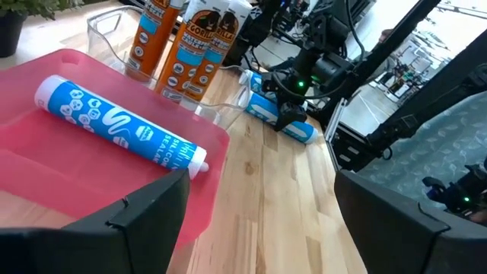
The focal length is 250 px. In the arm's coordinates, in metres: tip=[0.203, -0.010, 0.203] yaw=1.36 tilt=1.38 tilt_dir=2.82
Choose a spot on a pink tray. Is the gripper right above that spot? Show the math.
Pink tray: pixel (42, 147)
Going straight down, the gripper lands: below the picture
Gap right in the picture ≈ -0.174 m
Gap up in the picture ≈ 0.154 m
Picture right, in the arm's axes = (cos(yaw), sin(yaw)) = (cos(1.36), sin(1.36)) = (0.209, 0.978)
Picture up, in the arm's axes = (-sin(yaw), cos(yaw)) = (-0.978, 0.209)
Move = gap right * picture right + gap up * picture up = -0.174 * (0.209, 0.978) + 0.154 * (-0.978, 0.209) = (-0.187, -0.138) m
New position = tip + move = (0.203, -0.010) + (-0.187, -0.138) = (0.016, -0.148) m
Distance to move = sqrt((-0.187)^2 + (-0.138)^2) = 0.232 m
Lined up (within 0.02 m)? 0.232 >= 0.02, so no
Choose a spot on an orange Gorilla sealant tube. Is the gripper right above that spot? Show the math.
Orange Gorilla sealant tube: pixel (156, 27)
Going straight down, the gripper lands: below the picture
Gap right in the picture ≈ -0.138 m
Gap up in the picture ≈ 0.328 m
Picture right, in the arm's axes = (cos(yaw), sin(yaw)) = (cos(1.36), sin(1.36)) = (0.209, 0.978)
Picture up, in the arm's axes = (-sin(yaw), cos(yaw)) = (-0.978, 0.209)
Move = gap right * picture right + gap up * picture up = -0.138 * (0.209, 0.978) + 0.328 * (-0.978, 0.209) = (-0.350, -0.066) m
New position = tip + move = (0.203, -0.010) + (-0.350, -0.066) = (-0.147, -0.076) m
Distance to move = sqrt((-0.350)^2 + (-0.066)^2) = 0.356 m
Lined up (within 0.02 m)? 0.356 >= 0.02, so no
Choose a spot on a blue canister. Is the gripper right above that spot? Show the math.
Blue canister: pixel (63, 98)
Going straight down, the gripper lands: below the picture
Gap right in the picture ≈ -0.184 m
Gap up in the picture ≈ 0.200 m
Picture right, in the arm's axes = (cos(yaw), sin(yaw)) = (cos(1.36), sin(1.36)) = (0.209, 0.978)
Picture up, in the arm's axes = (-sin(yaw), cos(yaw)) = (-0.978, 0.209)
Move = gap right * picture right + gap up * picture up = -0.184 * (0.209, 0.978) + 0.200 * (-0.978, 0.209) = (-0.234, -0.138) m
New position = tip + move = (0.203, -0.010) + (-0.234, -0.138) = (-0.031, -0.148) m
Distance to move = sqrt((-0.234)^2 + (-0.138)^2) = 0.272 m
Lined up (within 0.02 m)? 0.272 >= 0.02, so no
